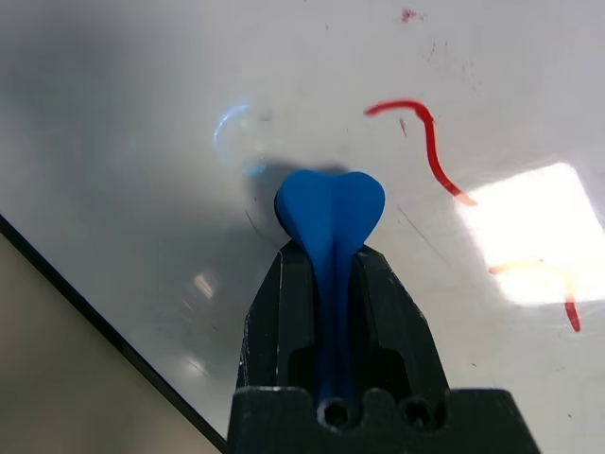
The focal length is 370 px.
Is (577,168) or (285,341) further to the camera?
(577,168)

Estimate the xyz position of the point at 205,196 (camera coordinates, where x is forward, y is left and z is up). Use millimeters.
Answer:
(126, 31, 10)

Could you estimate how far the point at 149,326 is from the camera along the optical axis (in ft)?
0.439

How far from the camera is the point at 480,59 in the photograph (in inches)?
4.49

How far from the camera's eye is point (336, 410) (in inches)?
2.44

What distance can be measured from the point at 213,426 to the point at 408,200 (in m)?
0.105

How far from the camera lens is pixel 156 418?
12.6cm

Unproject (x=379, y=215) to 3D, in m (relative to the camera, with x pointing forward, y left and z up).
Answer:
(0.109, -0.024, 0.003)

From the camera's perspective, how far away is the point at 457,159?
11.9 centimetres

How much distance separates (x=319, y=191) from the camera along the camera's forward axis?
0.358 ft

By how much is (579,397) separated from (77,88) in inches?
7.97

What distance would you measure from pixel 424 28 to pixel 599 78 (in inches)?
2.18

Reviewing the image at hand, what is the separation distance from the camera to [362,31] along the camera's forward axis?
115 mm

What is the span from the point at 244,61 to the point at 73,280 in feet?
0.316

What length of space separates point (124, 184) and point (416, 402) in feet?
0.367

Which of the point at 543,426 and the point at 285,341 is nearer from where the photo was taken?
the point at 285,341

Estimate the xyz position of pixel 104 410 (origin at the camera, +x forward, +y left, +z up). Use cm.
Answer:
(12.0, 6.3, -6.0)

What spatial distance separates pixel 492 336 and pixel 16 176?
0.174 metres

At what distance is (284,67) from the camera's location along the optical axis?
11.9 cm

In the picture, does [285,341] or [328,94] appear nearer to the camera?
[285,341]

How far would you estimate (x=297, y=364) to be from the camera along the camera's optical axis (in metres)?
0.075
